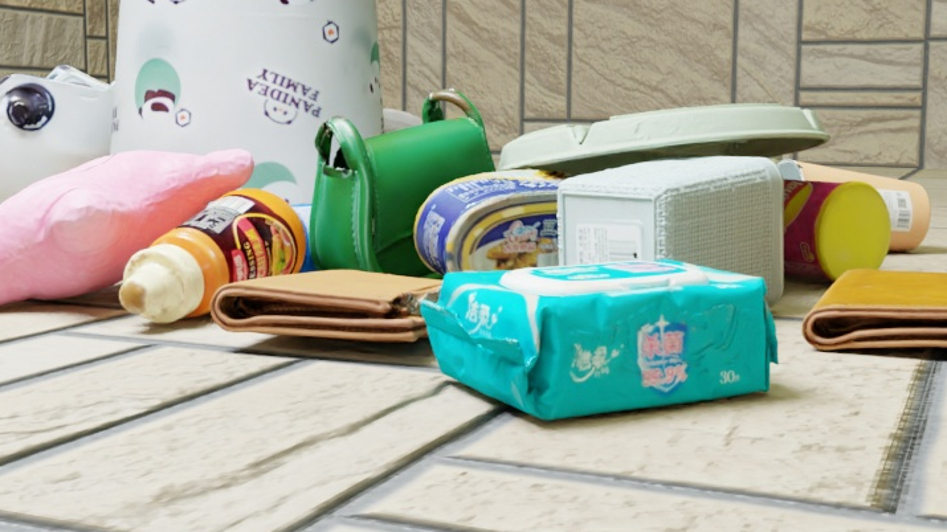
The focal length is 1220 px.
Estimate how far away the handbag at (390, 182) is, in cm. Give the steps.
Edges: (428, 96), (428, 274)
True size ≈ 11.4 cm
Size in pixels = 274 − 96 = 178 px
Depth = focal length × true size ÷ size in pixels = 1220 × 11.4 ÷ 178 = 78.1 cm
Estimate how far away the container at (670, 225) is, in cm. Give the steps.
Edges: (557, 226), (783, 226)
True size ≈ 13.0 cm
Size in pixels = 783 − 557 = 226 px
Depth = focal length × true size ÷ size in pixels = 1220 × 13.0 ÷ 226 = 70.2 cm
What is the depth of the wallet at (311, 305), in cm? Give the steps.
Edges: (211, 303), (424, 319)
True size ≈ 10.9 cm
Size in pixels = √((424 − 211)² + (319 − 303)²) = 214 px
Depth = focal length × true size ÷ size in pixels = 1220 × 10.9 ÷ 214 = 62.1 cm
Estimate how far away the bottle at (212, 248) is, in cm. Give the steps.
Edges: (119, 301), (301, 217)
True size ≈ 11.3 cm
Size in pixels = √((301 − 119)² + (301 − 217)²) = 200 px
Depth = focal length × true size ÷ size in pixels = 1220 × 11.3 ÷ 200 = 68.9 cm
